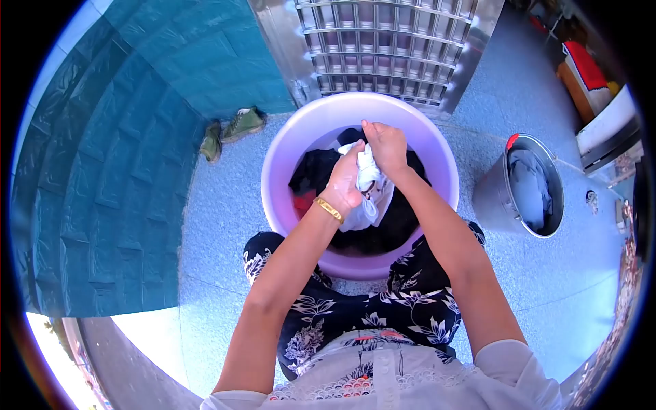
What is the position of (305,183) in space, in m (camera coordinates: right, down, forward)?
(-0.084, -0.085, 0.702)

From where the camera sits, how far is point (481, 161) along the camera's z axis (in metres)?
0.694

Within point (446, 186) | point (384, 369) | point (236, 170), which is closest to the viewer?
point (384, 369)

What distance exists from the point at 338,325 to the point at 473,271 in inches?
10.96

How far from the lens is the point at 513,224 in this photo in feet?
1.957

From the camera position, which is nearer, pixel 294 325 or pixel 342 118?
pixel 294 325

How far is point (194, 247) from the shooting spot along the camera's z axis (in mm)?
773

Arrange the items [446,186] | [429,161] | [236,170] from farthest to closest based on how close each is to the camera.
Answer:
[236,170] → [429,161] → [446,186]

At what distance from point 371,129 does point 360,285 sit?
0.526 meters

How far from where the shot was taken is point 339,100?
0.606 m

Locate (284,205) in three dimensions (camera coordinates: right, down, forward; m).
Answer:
(-0.137, -0.010, 0.618)

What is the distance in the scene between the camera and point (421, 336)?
12.72 inches

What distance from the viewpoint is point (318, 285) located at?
0.371 meters

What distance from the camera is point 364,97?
60.6cm

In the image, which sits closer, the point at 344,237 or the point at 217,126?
the point at 344,237

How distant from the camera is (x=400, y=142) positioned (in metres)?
0.340

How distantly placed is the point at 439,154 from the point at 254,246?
1.775 feet

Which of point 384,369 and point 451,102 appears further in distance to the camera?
point 451,102

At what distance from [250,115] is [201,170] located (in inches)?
13.69

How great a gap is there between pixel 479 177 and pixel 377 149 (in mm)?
625

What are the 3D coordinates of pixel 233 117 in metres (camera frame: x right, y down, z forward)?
(-0.433, -0.410, 0.809)

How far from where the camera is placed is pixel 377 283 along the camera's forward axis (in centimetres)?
67.2

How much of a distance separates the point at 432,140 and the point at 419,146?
84 millimetres
